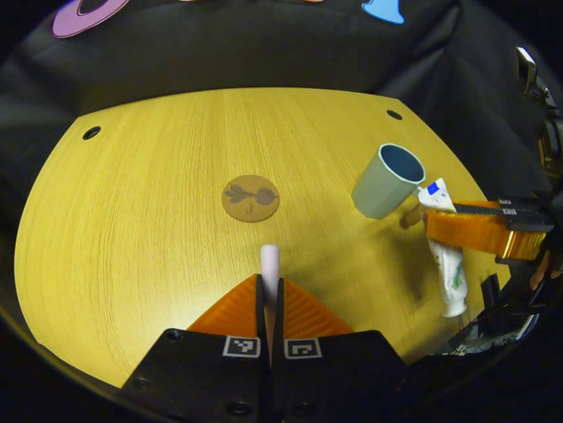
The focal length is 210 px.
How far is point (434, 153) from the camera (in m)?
0.380
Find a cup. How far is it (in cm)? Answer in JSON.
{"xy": [392, 178], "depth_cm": 19.0}
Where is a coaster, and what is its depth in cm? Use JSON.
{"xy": [250, 192], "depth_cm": 25.0}
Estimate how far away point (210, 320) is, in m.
0.084
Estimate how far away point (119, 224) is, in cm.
20.3
